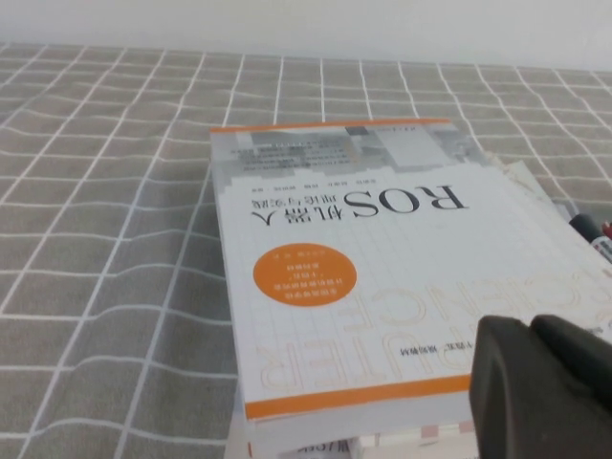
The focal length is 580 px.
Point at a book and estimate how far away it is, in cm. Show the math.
Location: (375, 236)
Opposite edges: (229, 295), (590, 248)
Apparent size = √((590 - 229)² + (295 - 248)²) = 364 px
Actual size ≈ 19.6 cm
Depth = focal length · actual size / apparent size = 580 · 19.6 / 364 = 31.2 cm
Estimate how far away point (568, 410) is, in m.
0.081
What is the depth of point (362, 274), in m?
0.291
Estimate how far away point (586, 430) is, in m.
0.076
